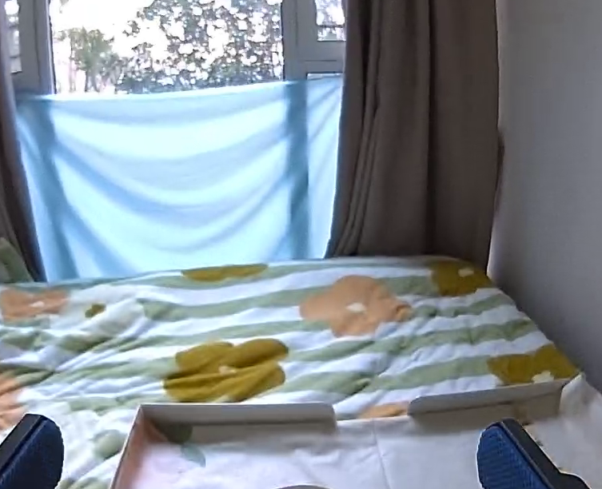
Give me the range from the camera to pixel (174, 30). Answer in meters. A rough figure will do.
1.6 meters
how far is it pixel (174, 30) to pixel (316, 4)
Answer in meters. A rough figure will do.
0.5 meters
Can you tell if pixel (316, 4) is more than 2 meters away from the camera? (Y/N)
N
Which is further into the scene, pixel (467, 393) or pixel (432, 193)?
Pixel (432, 193)
Quick one: pixel (257, 33) nearer the lens than pixel (305, 440)? (Y/N)
N
Would you say pixel (568, 61) sits under 0.5 meters away from the camera? (Y/N)
N
how far pixel (432, 193) from pixel (257, 33)
Answer in meters. A rough figure will do.
0.8 meters
